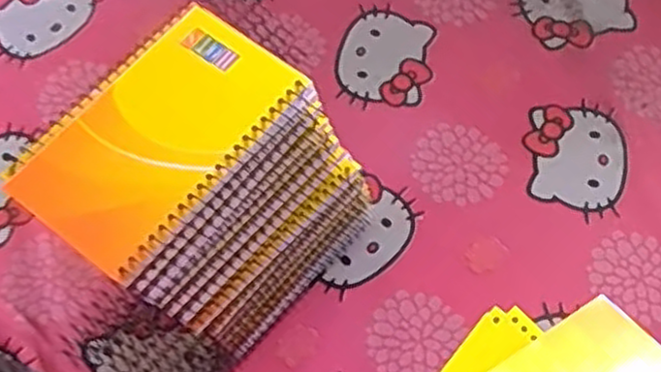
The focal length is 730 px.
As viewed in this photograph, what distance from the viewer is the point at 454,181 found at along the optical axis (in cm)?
51.5

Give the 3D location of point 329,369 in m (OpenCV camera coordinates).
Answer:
(0.000, 0.119, 0.473)

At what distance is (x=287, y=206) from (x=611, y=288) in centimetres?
21.9

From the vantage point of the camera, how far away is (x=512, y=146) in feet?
1.697

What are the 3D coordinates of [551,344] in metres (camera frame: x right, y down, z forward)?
(0.105, 0.075, 0.331)

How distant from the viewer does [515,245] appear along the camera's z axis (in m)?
0.490

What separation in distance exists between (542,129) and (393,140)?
10.8 centimetres

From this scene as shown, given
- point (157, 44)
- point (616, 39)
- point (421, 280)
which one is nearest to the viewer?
point (157, 44)

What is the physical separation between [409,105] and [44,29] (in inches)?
11.78

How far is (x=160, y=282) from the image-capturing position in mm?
369

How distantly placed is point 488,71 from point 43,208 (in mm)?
323

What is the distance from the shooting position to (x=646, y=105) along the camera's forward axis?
509mm

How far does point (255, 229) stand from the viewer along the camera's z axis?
0.414 metres

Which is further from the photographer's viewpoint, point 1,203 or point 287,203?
point 1,203

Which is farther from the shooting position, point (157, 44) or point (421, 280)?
point (421, 280)

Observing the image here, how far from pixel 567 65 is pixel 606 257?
15.6cm

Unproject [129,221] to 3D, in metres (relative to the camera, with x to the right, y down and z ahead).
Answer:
(-0.091, 0.017, 0.360)

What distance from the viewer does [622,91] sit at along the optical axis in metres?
0.518

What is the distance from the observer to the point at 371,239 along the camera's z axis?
506mm

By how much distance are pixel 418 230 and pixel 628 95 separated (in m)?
0.186

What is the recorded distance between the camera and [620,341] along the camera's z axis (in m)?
0.325

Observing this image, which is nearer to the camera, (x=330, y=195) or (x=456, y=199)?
(x=330, y=195)

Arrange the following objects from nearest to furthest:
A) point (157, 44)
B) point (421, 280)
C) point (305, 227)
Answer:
1. point (157, 44)
2. point (305, 227)
3. point (421, 280)
